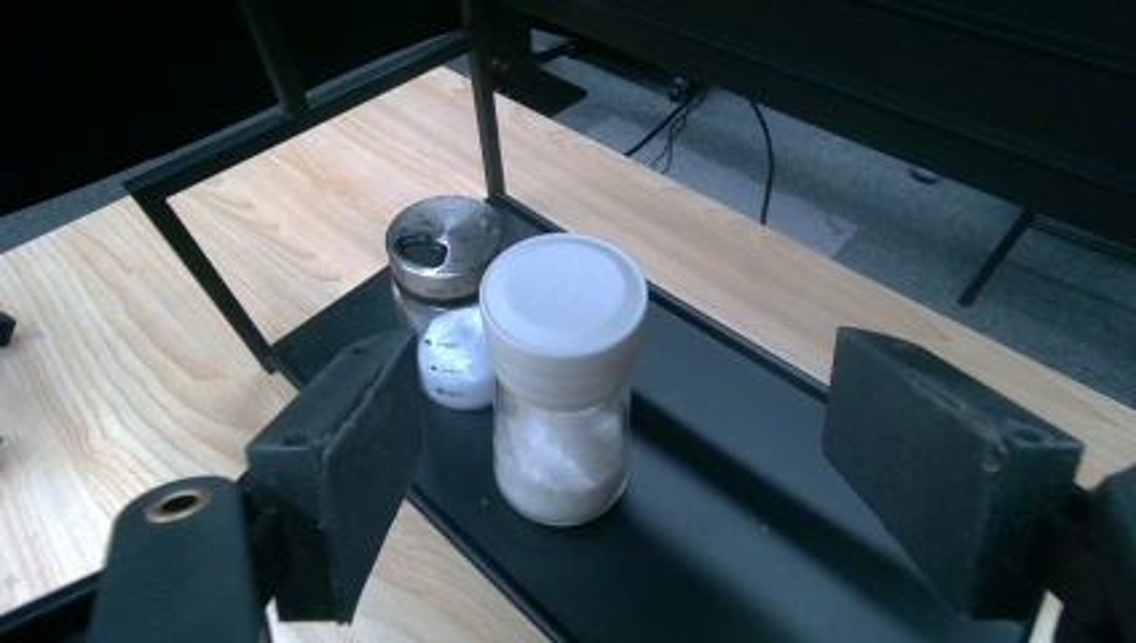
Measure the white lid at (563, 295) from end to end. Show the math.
Real span: about 6.2 cm
Edge pixels: (563, 234), (563, 408)
Span in the image = 408 - 234 = 174 px
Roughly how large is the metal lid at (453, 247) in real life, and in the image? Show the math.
Real span: about 4.9 cm
Edge pixels: (387, 247), (499, 247)
Span in the image = 499 - 387 = 112 px
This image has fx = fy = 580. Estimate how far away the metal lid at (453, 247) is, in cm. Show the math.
Depth = focal length * real span / span in the image = 580 * 4.9 / 112 = 25.4 cm
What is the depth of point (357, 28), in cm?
163.0
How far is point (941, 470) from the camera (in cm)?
7.4
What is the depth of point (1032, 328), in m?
1.215
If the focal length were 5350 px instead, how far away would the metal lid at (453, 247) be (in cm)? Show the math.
Depth = focal length * real span / span in the image = 5350 * 4.9 / 112 = 234.1 cm
